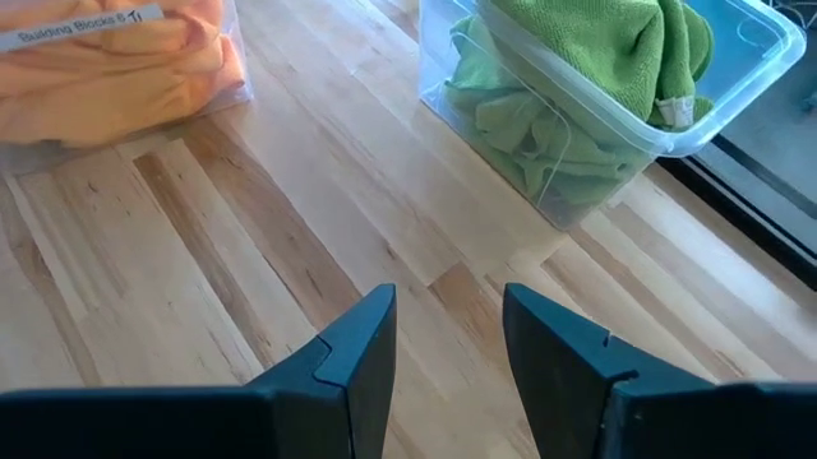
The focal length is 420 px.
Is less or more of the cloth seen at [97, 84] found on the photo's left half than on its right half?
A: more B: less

A

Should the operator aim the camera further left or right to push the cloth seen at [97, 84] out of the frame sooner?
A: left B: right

B

